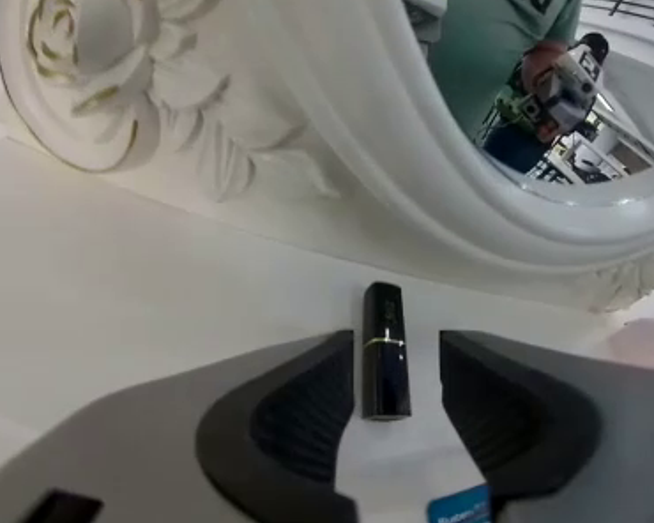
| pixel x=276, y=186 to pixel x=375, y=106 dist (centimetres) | 7.0 |
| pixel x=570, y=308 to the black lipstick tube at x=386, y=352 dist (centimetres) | 27.6 |
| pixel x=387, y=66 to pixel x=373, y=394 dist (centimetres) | 14.4 |
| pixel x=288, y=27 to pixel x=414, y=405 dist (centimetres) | 18.7 |
